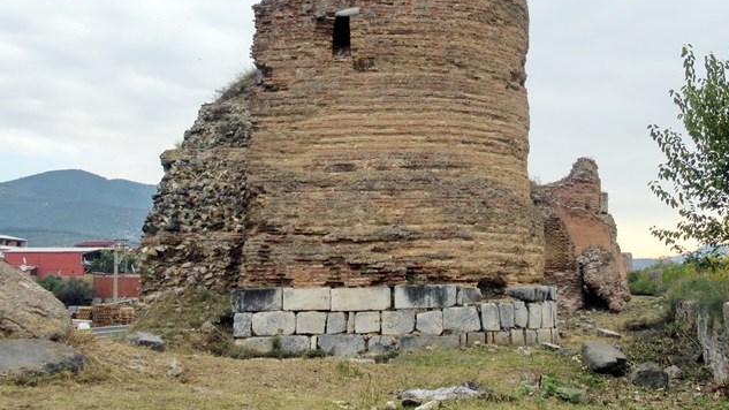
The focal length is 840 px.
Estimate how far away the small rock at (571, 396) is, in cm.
882.0
